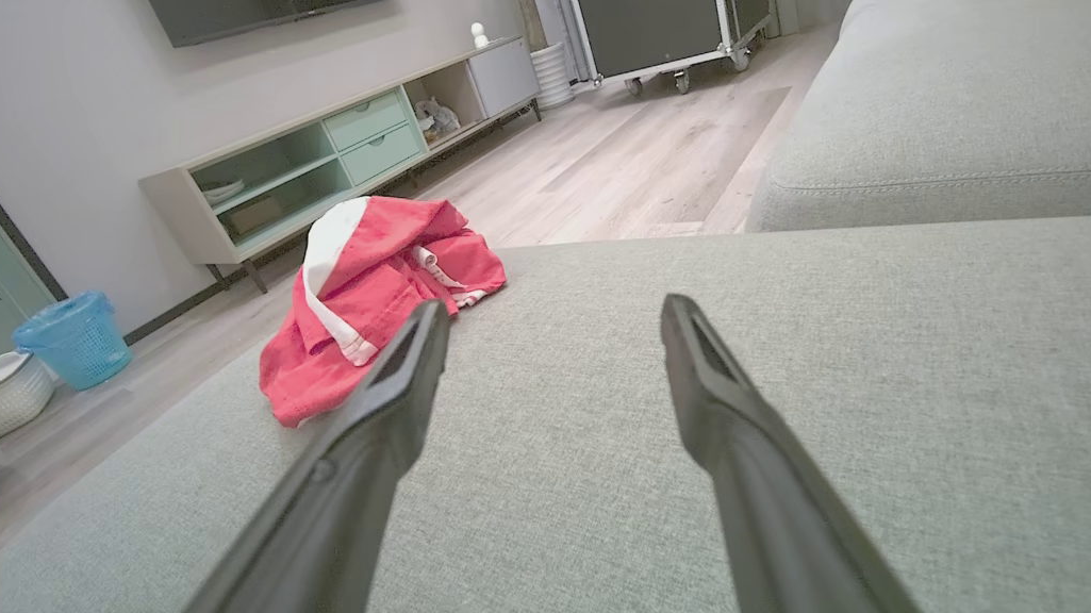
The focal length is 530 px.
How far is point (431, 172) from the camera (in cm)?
282.1
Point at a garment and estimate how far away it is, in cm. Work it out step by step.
Location: (398, 254)
Edge pixels: (260, 361), (460, 215)
Apparent size = √((460 − 260)² + (361 − 215)²) = 248 px
True size ≈ 19.7 cm
Depth = focal length × true size ÷ apparent size = 530 × 19.7 ÷ 248 = 42.1 cm
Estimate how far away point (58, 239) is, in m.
1.673
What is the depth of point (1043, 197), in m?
0.419
